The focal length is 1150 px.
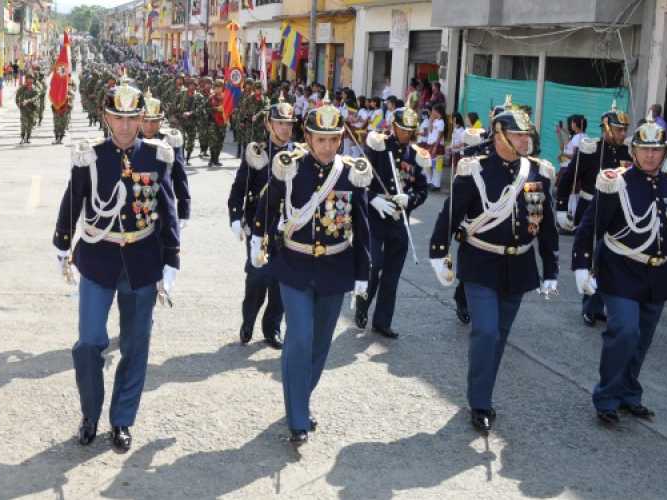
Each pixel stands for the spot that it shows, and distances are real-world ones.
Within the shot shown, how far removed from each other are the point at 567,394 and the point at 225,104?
56.4ft

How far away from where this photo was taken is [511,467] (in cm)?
632

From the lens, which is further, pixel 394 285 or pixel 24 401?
pixel 394 285

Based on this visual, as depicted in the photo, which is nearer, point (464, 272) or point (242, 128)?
point (464, 272)

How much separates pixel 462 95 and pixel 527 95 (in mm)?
3510

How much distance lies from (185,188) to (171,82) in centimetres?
2430

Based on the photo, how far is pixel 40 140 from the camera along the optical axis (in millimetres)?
28422

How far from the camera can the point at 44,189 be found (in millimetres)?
17431

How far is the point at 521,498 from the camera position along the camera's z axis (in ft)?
19.3

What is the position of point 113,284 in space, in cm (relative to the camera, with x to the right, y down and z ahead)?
(-119, 19, 621)

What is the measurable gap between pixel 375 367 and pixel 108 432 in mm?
2342

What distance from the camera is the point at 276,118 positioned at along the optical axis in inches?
333

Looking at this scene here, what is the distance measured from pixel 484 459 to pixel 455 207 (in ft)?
5.05

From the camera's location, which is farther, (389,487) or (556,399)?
(556,399)

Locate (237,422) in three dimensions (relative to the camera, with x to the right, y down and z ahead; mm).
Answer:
(-571, 1026, 6825)

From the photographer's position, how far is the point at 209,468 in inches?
239

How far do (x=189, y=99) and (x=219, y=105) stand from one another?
0.94 meters

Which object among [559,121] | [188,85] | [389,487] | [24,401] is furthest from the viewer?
[188,85]

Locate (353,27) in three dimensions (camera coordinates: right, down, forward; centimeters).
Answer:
(63, -703, 3625)

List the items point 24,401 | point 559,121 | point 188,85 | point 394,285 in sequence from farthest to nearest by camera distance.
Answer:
point 188,85, point 559,121, point 394,285, point 24,401

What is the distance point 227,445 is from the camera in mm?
6431

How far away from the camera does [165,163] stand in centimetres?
640

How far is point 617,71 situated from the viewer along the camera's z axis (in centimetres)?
2122
